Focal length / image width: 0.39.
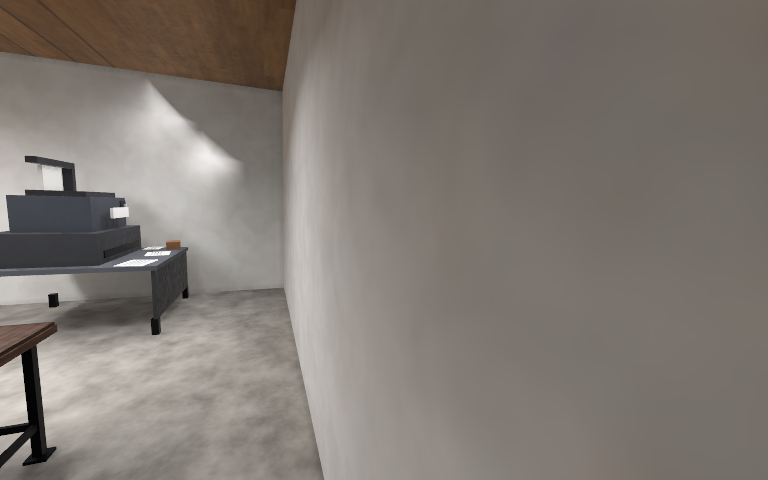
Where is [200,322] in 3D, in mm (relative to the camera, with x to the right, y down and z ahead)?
(-2262, 1017, 3916)

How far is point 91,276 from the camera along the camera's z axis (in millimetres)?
4628

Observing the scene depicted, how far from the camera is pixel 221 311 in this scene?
4.319 m

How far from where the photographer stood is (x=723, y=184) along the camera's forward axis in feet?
0.683

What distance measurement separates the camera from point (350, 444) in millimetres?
1175

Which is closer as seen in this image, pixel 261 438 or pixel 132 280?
pixel 261 438

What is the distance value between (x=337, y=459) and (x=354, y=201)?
115.3 cm

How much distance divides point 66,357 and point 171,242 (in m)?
1.870

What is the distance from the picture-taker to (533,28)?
0.353m

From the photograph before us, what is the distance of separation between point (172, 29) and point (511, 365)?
453.4 centimetres

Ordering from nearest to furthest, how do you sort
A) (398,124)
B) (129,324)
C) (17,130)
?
(398,124)
(129,324)
(17,130)

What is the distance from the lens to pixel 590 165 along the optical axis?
293 mm

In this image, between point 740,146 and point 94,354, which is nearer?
point 740,146

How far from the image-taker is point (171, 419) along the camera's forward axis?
2190mm

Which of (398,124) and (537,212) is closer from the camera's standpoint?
(537,212)

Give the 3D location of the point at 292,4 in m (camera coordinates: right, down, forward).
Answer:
(-0.835, -2.149, 2.899)

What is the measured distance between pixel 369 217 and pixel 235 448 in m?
1.905

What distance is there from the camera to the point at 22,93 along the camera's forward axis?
13.614 ft

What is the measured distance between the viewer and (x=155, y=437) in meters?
2.022

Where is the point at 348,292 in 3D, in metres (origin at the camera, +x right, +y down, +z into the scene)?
(-0.131, 0.194, 1.172)

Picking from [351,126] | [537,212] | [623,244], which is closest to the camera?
[623,244]

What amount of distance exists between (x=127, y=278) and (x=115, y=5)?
11.719 ft

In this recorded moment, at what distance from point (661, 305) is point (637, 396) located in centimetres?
7.9
